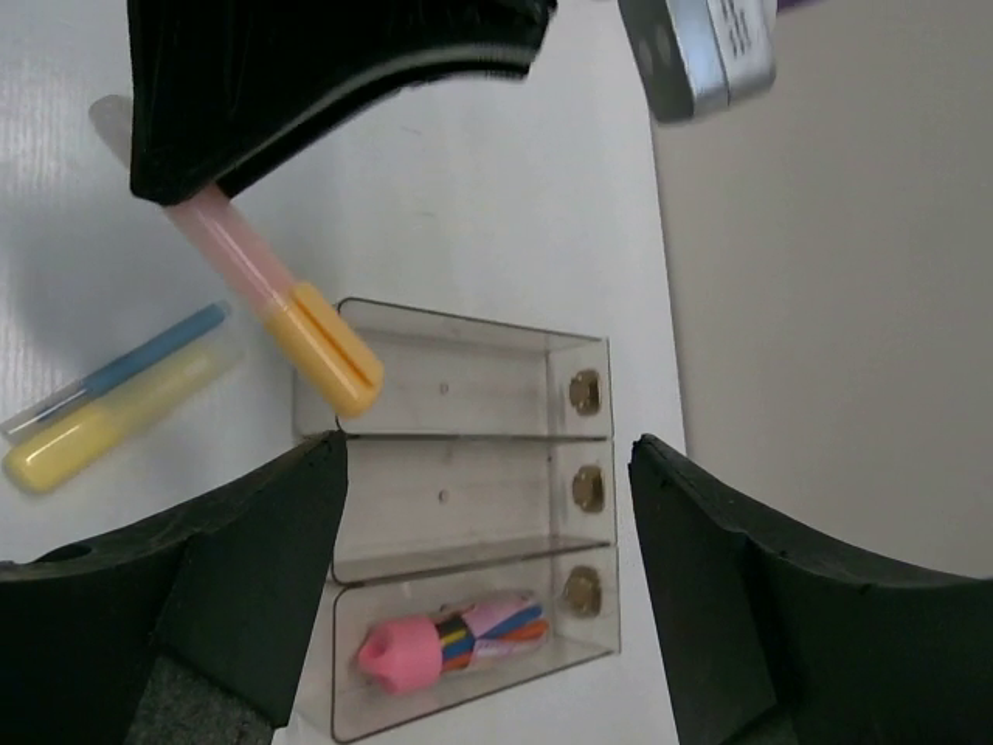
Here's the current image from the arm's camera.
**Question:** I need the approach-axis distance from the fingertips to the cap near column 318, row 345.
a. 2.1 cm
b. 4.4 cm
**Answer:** b

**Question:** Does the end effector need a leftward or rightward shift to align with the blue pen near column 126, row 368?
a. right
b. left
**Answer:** b

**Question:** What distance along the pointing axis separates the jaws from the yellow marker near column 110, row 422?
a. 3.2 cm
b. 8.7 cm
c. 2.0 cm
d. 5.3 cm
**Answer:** b

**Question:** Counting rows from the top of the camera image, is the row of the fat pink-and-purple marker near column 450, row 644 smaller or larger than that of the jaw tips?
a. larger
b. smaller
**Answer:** a

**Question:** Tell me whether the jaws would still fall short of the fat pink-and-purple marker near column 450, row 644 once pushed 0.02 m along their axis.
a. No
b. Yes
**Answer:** b

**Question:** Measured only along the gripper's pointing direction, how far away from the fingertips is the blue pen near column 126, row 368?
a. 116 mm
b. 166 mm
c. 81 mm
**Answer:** a

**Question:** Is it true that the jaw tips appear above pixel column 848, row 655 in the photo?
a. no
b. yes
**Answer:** b

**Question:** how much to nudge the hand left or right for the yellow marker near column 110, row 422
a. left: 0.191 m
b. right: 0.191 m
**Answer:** a

